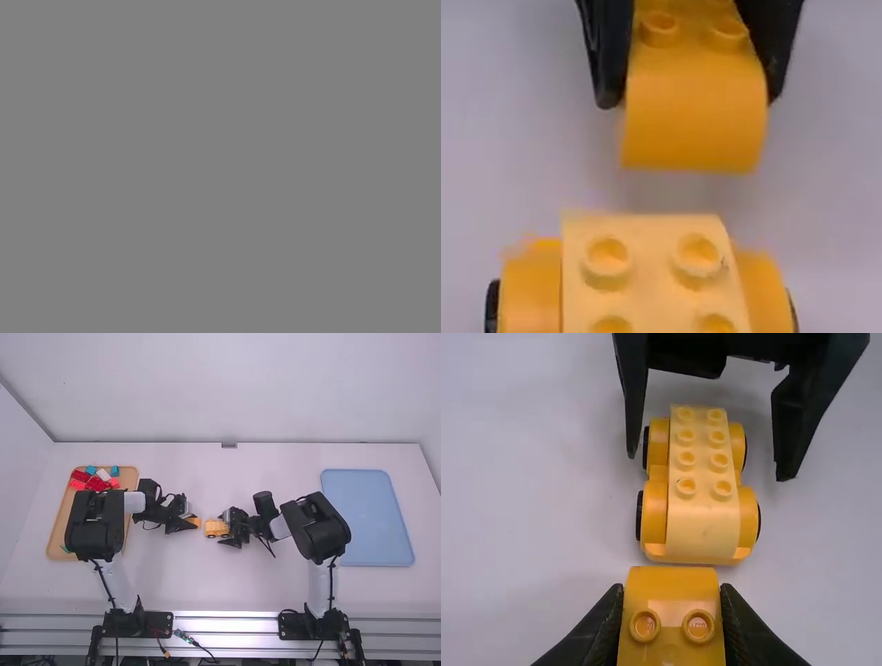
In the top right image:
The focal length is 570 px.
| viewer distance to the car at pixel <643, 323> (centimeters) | 9.4 |
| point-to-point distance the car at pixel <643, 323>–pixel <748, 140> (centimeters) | 5.6 |
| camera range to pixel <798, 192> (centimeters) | 18.0 |
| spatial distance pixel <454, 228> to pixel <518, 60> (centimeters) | 8.3 |
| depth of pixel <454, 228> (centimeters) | 15.2 |
